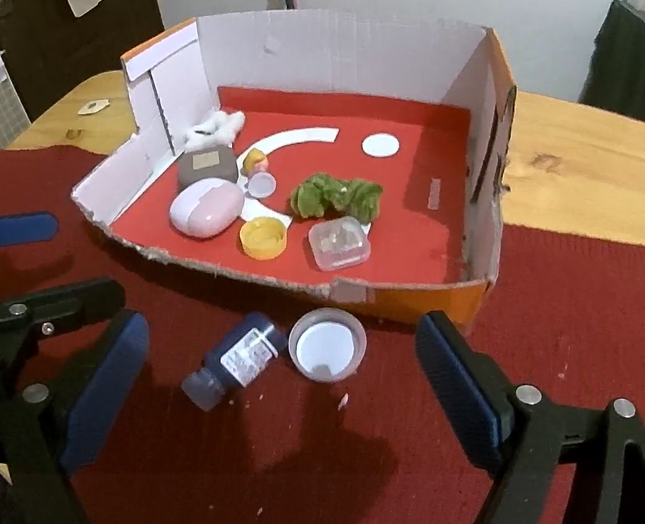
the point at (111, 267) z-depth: 25.0 cm
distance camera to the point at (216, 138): 30.9 cm
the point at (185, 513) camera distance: 15.2 cm
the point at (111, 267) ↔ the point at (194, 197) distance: 8.5 cm
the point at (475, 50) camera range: 25.4 cm
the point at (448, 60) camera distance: 27.0 cm
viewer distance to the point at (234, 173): 28.3 cm
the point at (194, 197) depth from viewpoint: 24.7 cm
